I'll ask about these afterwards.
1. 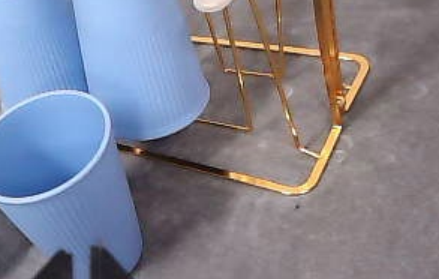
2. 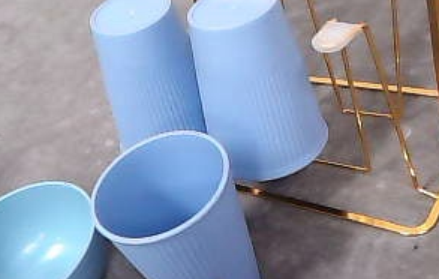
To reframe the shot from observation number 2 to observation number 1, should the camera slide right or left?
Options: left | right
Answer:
right
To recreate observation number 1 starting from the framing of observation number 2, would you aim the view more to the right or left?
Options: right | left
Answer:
right
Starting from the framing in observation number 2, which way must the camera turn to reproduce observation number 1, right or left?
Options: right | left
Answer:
right
